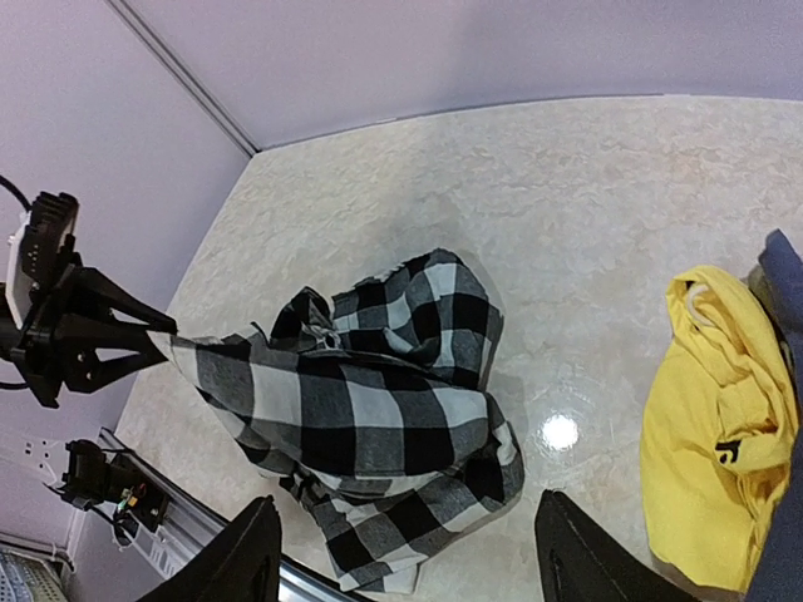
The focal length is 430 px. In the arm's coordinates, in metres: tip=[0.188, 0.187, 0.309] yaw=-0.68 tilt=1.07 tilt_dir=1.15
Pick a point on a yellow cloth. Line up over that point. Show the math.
Yellow cloth: pixel (720, 391)
Spot straight below the gripper: (556, 528)
Offset right in the picture ≈ 0.132 m
Offset up in the picture ≈ 0.056 m
Picture right, in the arm's axes = (cos(yaw), sin(yaw)) = (cos(-0.68), sin(-0.68)) = (0.778, -0.629)
Picture up, in the arm's axes = (-sin(yaw), cos(yaw)) = (0.629, 0.778)
Move = offset right × picture right + offset up × picture up = 0.132 × (0.778, -0.629) + 0.056 × (0.629, 0.778) = (0.138, -0.039) m
Goal = tip + move = (0.188, 0.187) + (0.138, -0.039) = (0.326, 0.148) m
Distance to move = √(0.138² + (-0.039)²) = 0.143 m
Lined up to begin with (within 0.02 m)? 0.143 ≥ 0.02, so no
